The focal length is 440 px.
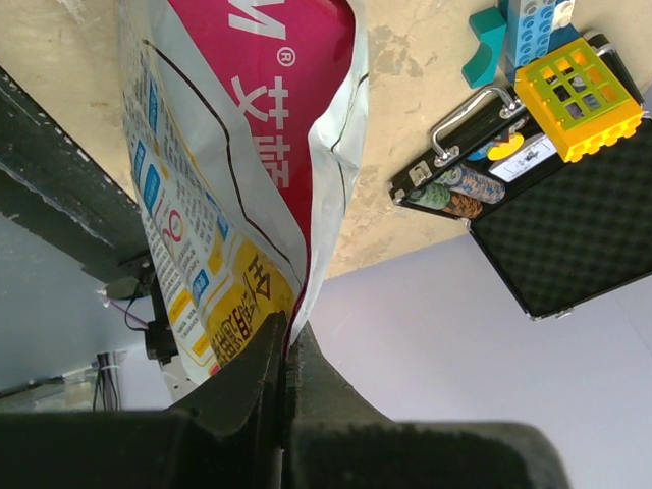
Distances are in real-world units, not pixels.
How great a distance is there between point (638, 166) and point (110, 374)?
3.354 feet

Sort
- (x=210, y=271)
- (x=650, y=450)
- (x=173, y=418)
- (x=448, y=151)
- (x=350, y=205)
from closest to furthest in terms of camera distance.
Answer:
(x=173, y=418), (x=210, y=271), (x=448, y=151), (x=350, y=205), (x=650, y=450)

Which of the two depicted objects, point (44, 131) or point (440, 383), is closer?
point (44, 131)

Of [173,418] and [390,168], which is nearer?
[173,418]

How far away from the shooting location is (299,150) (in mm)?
142

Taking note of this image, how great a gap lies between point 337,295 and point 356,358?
0.14 m

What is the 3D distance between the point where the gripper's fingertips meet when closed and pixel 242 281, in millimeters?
26

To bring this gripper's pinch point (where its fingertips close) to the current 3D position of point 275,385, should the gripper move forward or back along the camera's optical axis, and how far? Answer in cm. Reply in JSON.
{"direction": "back", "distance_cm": 6.0}

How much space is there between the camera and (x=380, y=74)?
0.44 m

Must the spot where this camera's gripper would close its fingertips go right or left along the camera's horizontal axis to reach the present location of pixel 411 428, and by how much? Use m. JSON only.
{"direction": "right", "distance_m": 0.019}

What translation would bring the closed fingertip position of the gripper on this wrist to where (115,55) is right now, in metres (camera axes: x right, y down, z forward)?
(-0.147, -0.169, 0.178)

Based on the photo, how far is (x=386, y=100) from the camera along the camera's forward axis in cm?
47.4

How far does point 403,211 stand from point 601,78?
0.38 meters

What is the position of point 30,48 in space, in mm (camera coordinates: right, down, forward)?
(-209, -138, 300)

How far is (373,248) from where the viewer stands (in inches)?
33.62

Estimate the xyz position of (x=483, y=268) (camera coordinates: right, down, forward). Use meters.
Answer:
(0.336, 0.051, 0.945)

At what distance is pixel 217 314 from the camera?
0.18 meters

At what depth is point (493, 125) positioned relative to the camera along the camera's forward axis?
0.53 metres

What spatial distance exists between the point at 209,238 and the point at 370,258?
74.1 cm

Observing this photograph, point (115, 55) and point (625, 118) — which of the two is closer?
point (115, 55)

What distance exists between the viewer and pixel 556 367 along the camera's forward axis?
85.5 centimetres

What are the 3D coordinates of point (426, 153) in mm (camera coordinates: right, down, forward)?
(133, -122, 589)

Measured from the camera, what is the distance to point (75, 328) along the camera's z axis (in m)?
0.73

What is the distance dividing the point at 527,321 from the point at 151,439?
969 millimetres

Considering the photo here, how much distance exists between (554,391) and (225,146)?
2.912 feet

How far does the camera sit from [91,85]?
0.34 m

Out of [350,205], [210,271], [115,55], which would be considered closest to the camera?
[210,271]
